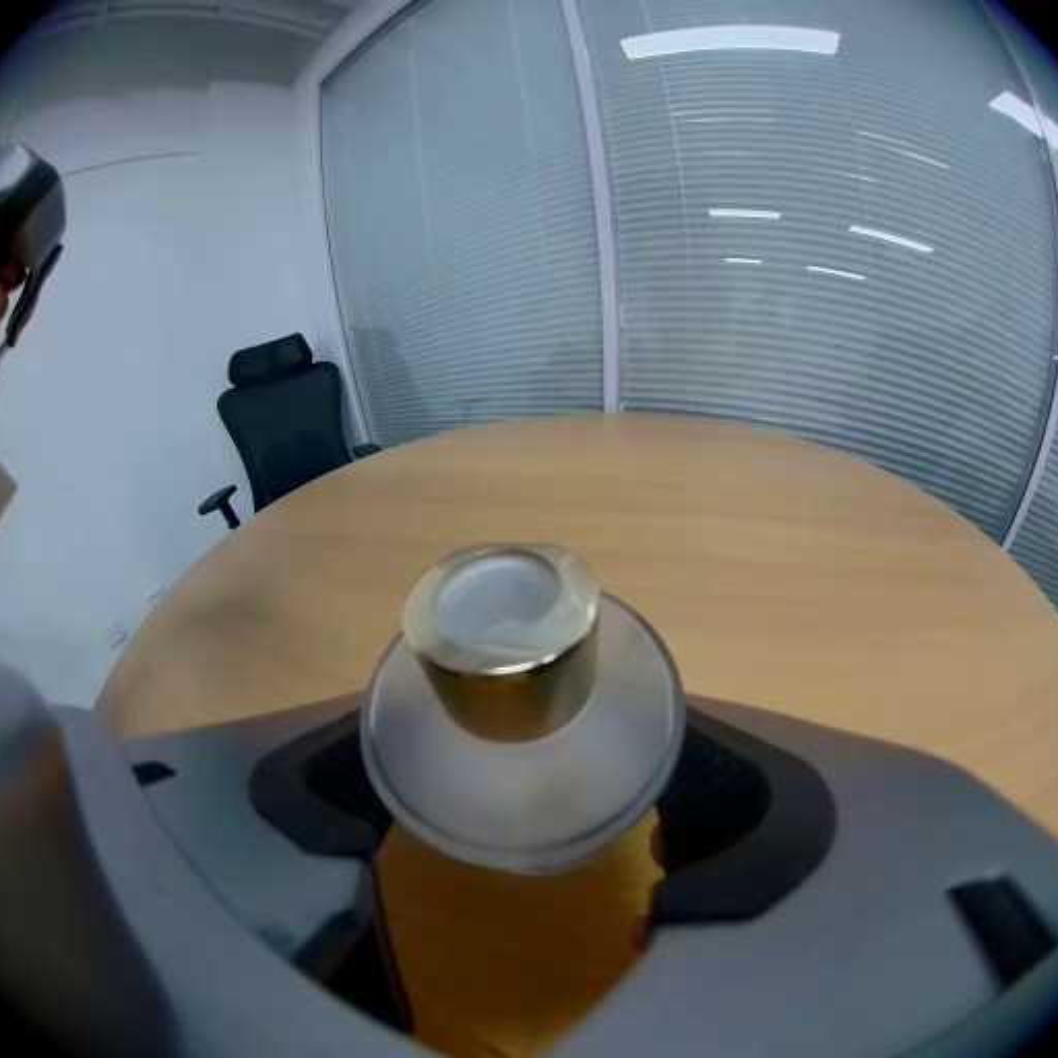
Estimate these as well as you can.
[INFO] the gold cap width: 41 mm
[INFO] the gold cap depth value: 70 mm
